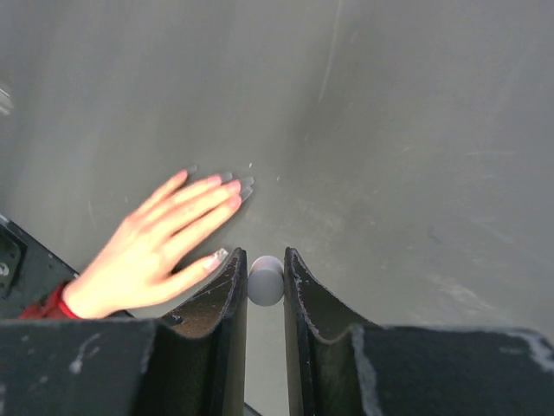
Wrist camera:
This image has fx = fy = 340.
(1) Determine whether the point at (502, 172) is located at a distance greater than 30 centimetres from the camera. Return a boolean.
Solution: False
